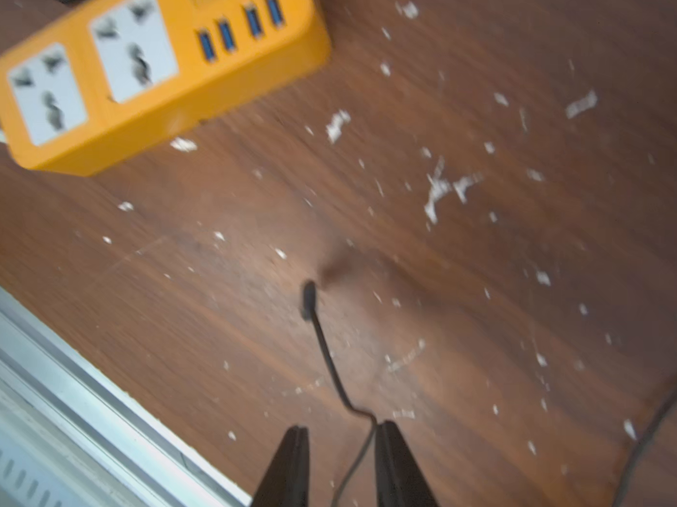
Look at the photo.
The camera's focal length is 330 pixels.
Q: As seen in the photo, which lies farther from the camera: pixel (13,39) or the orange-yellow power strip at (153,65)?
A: pixel (13,39)
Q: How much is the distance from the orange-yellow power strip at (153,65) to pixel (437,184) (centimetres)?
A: 13.5 centimetres
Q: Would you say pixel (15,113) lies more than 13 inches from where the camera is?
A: nope
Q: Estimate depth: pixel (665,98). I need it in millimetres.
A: 139 millimetres
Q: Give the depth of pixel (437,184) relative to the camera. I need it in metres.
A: 0.156 metres
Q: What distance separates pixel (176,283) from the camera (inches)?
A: 7.2 inches
